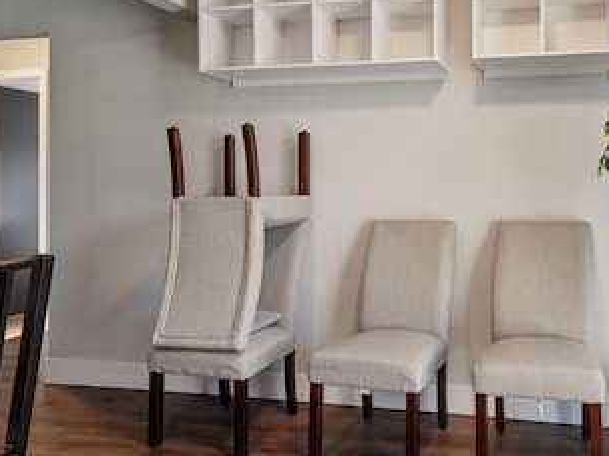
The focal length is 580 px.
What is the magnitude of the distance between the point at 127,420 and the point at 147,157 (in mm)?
1394

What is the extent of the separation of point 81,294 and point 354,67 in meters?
2.13

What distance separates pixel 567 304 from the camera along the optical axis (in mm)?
2391

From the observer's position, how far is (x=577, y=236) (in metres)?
2.43

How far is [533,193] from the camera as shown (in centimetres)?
263

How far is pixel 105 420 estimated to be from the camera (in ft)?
10.5

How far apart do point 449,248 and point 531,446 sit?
946 mm

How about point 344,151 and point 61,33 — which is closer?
point 344,151

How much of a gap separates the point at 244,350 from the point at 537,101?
5.72 ft

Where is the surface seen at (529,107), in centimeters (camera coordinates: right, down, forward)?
(109, -58, 261)

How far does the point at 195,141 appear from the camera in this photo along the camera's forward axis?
3393 mm

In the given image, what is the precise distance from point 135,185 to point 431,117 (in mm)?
1758

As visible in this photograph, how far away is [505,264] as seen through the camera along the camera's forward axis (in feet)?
8.38

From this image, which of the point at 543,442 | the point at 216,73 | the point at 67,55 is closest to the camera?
the point at 543,442

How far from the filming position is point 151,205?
3556 millimetres

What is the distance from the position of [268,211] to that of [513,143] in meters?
1.20

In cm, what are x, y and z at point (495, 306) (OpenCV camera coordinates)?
(88, 36, 256)

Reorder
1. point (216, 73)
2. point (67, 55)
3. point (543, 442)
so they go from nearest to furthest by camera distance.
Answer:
point (543, 442), point (216, 73), point (67, 55)

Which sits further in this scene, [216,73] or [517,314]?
[216,73]

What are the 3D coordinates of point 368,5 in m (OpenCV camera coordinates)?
(0.31, -1.06, 2.69)

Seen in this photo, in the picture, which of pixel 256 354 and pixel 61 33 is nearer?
pixel 256 354

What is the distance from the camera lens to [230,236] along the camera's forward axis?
106 inches

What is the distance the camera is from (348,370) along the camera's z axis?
2344 mm
